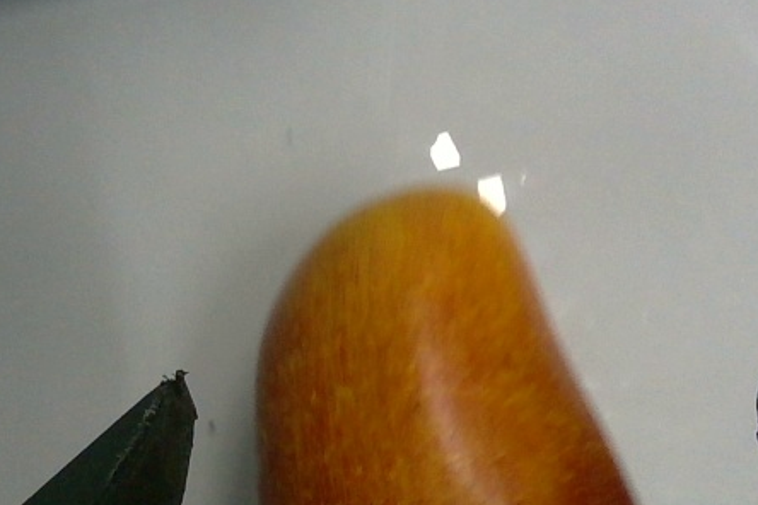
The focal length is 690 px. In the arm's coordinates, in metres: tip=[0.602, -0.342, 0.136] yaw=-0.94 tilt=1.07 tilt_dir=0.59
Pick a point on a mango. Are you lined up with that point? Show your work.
Mango: at (446, 444)
Going straight down, the gripper lands at: (466, 414)
Error right in the image ≈ -0.003 m
Error up in the image ≈ -0.004 m
Image right, in the arm's axes = (cos(yaw), sin(yaw)) = (cos(-0.94), sin(-0.94)) = (0.590, -0.808)
Image up, in the arm's axes = (-sin(yaw), cos(yaw)) = (0.808, 0.590)
Move = error right × image right + error up × image up = -0.003 × (0.590, -0.808) + (-0.004) × (0.808, 0.590) = (-0.005, 0.000) m
New position = tip + move = (0.602, -0.342) + (-0.005, 0.000) = (0.597, -0.342) m
Distance to move = √((-0.005)² + 0.000²) = 0.005 m
Lined up (within 0.02 m)? 0.005 < 0.02, so yes
